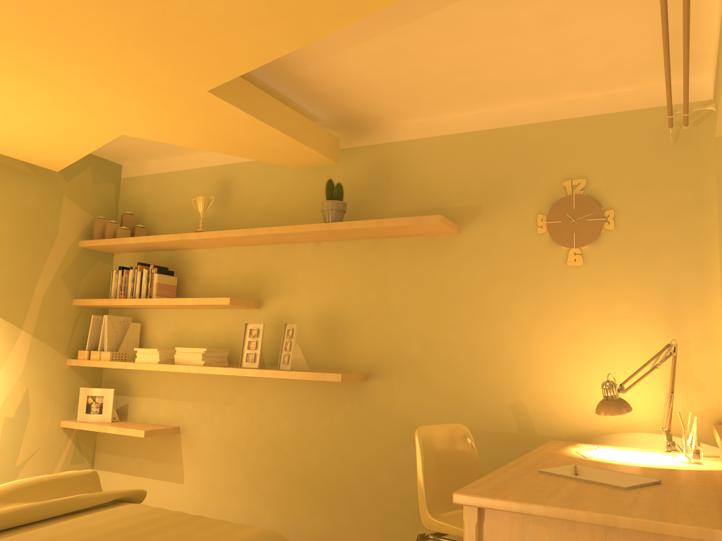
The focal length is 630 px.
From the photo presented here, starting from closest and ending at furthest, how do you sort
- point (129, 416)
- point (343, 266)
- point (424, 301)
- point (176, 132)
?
1. point (176, 132)
2. point (424, 301)
3. point (343, 266)
4. point (129, 416)

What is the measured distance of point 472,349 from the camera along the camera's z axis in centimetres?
322

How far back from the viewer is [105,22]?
212cm

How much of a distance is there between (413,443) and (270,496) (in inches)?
38.1

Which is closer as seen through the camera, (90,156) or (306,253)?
(306,253)

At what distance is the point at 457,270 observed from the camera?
131 inches

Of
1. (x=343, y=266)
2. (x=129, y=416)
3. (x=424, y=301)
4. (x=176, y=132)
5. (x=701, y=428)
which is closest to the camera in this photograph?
(x=701, y=428)

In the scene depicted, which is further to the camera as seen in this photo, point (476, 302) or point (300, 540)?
point (300, 540)

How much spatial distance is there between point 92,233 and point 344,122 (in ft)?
6.63

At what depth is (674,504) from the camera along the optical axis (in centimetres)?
161

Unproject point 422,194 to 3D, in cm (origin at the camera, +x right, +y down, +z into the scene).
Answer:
(34, -42, 347)

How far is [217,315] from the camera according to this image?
13.2 feet

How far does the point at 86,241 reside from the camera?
13.9ft

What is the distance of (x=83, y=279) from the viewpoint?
14.1ft

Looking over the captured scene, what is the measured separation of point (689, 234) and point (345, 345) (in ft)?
6.01

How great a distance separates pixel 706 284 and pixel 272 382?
236cm

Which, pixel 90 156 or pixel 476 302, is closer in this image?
pixel 476 302

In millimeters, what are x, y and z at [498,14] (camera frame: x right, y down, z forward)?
(531, -992, 2421)

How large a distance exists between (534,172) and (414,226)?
0.67m

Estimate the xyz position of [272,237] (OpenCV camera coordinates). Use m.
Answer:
(-0.51, -0.19, 3.63)

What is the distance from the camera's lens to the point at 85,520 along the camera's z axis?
2.31 meters

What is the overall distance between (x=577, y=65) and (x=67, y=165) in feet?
9.71

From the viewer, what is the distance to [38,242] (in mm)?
3996
